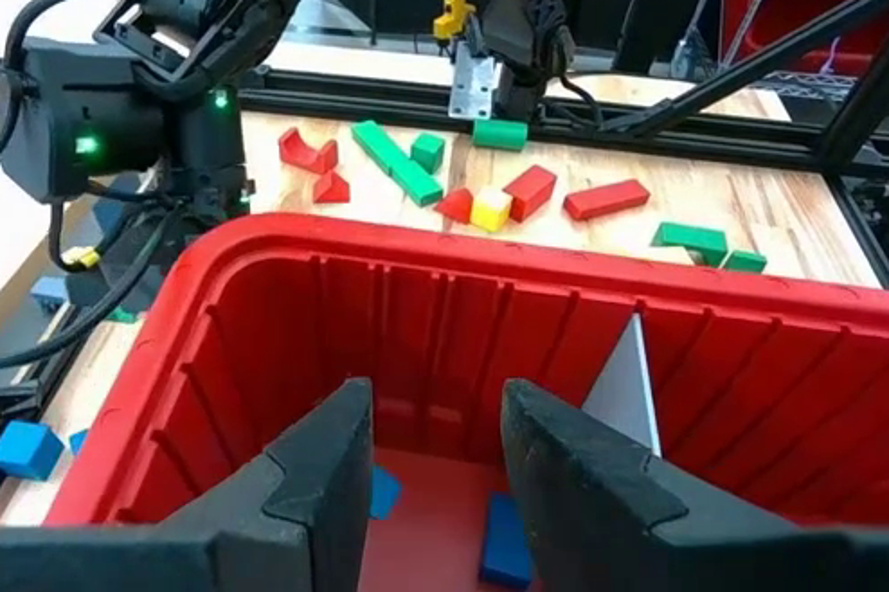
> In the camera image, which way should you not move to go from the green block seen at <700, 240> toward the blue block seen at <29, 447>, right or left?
right
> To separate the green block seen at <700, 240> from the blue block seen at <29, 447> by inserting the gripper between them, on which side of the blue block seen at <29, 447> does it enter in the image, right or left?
right
